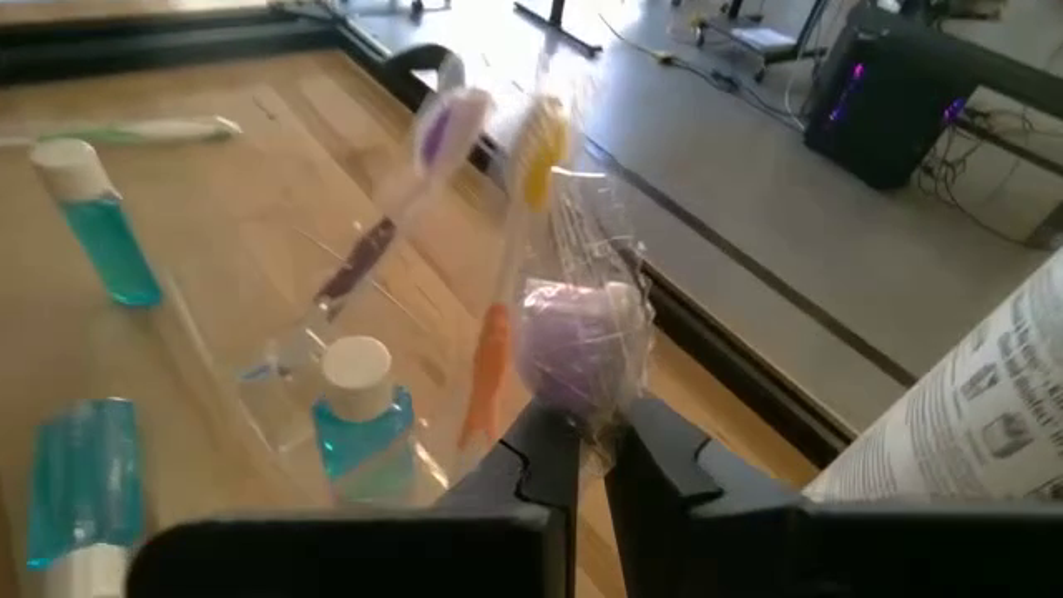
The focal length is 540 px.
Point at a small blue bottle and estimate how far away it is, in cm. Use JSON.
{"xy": [63, 158], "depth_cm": 24.2}
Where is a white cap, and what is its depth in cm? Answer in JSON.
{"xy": [356, 362], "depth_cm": 17.8}
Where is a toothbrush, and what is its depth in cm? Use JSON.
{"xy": [201, 127], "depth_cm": 42.1}
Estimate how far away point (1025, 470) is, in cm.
13.2
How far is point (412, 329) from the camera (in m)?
0.320
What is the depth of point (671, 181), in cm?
215.8
